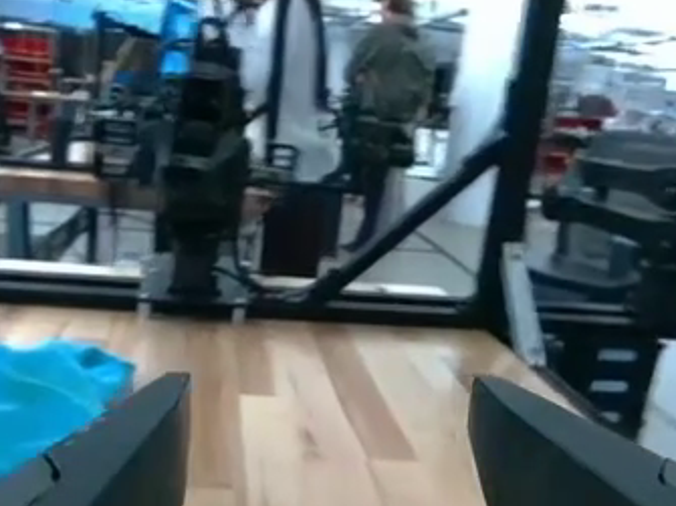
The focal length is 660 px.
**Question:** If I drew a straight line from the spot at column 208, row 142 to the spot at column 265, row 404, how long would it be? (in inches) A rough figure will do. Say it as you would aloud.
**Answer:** Ten inches

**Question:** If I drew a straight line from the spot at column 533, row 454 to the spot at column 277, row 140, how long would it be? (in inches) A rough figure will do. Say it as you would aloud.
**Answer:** Twenty-four inches

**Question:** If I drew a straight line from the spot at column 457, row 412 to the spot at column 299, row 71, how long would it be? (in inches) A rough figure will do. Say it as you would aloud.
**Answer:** Fifteen inches

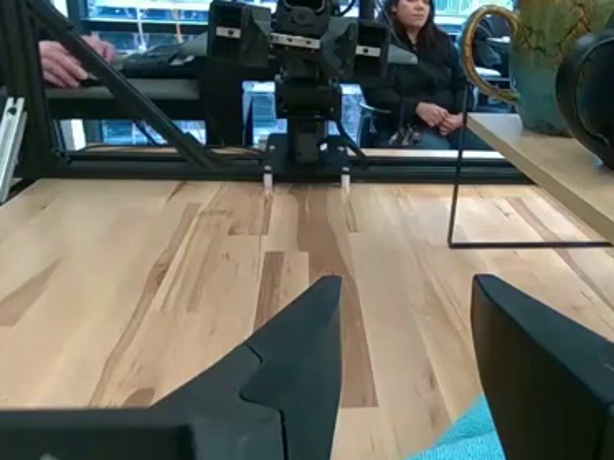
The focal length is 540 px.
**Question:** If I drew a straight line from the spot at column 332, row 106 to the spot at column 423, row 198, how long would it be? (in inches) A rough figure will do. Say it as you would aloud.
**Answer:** Seven inches

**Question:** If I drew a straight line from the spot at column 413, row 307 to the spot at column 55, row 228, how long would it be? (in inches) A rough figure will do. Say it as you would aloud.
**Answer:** Sixteen inches

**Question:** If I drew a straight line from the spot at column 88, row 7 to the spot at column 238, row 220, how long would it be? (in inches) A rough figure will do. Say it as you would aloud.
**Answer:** One hundred thirty-six inches

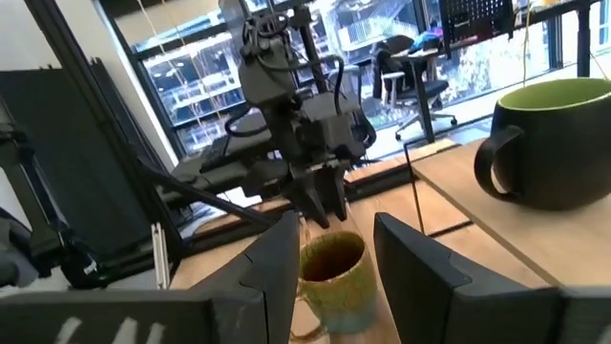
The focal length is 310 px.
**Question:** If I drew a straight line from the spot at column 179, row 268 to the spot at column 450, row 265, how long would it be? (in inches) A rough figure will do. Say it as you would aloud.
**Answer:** Thirty inches

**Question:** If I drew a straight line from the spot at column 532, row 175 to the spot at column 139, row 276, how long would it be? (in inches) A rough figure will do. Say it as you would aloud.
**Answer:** Thirty-two inches

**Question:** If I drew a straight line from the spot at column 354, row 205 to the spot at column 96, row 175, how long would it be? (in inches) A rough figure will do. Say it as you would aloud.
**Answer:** One hundred seventeen inches

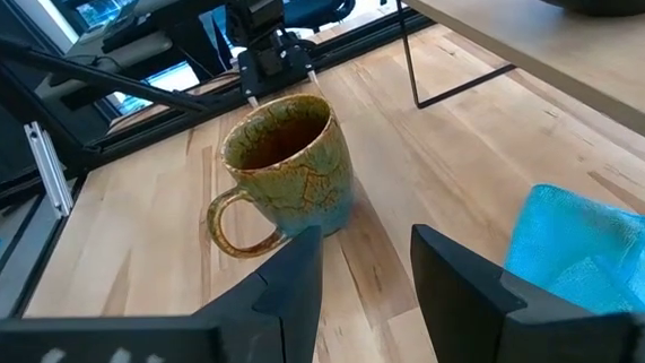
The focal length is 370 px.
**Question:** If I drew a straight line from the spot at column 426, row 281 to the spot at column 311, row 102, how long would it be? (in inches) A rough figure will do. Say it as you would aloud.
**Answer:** Ten inches

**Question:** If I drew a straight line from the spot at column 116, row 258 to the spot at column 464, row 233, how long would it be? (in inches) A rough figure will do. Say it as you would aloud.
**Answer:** Sixteen inches

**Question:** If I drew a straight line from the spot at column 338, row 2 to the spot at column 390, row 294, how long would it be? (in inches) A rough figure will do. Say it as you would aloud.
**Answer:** One hundred one inches

